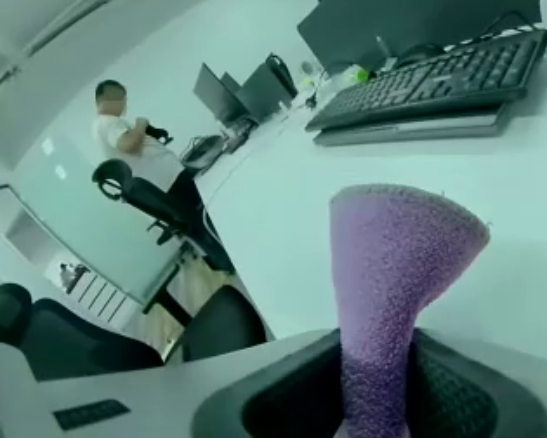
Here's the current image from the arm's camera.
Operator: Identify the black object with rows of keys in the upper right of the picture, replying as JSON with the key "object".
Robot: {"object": "keyboard"}
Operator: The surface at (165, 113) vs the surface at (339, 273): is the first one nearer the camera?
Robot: no
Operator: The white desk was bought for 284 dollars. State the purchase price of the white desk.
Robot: 284 dollars
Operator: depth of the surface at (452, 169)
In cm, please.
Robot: about 19.7 cm
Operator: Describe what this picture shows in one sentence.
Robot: A gripper holds a bunched purple cloth over a white desk with a keyboard and monitors, while a person in a white shirt stands in the office behind.
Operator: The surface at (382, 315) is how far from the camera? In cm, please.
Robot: about 8.1 cm
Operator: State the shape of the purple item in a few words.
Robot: Fan-like, flaring out at the top
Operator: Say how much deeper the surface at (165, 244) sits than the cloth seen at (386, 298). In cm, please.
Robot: about 352.1 cm
